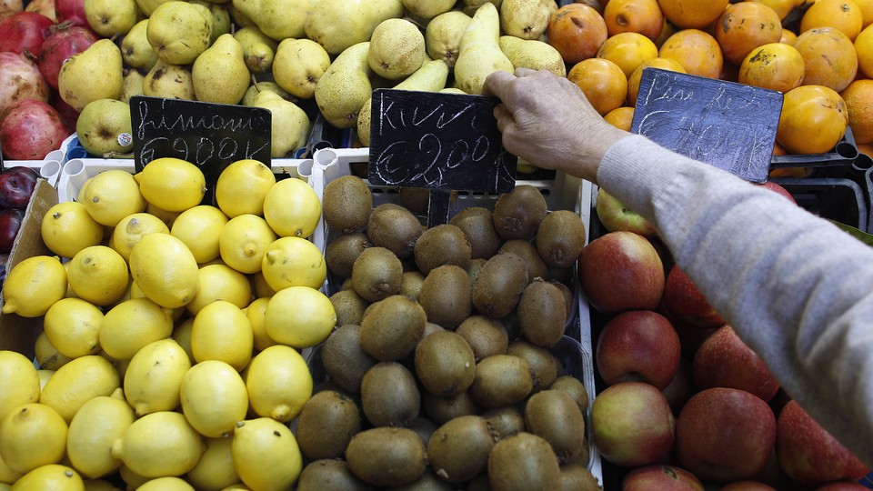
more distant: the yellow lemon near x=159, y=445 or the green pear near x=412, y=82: the green pear
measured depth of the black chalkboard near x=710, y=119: 71 cm
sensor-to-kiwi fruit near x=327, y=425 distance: 54 cm
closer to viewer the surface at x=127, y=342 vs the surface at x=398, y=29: the surface at x=127, y=342
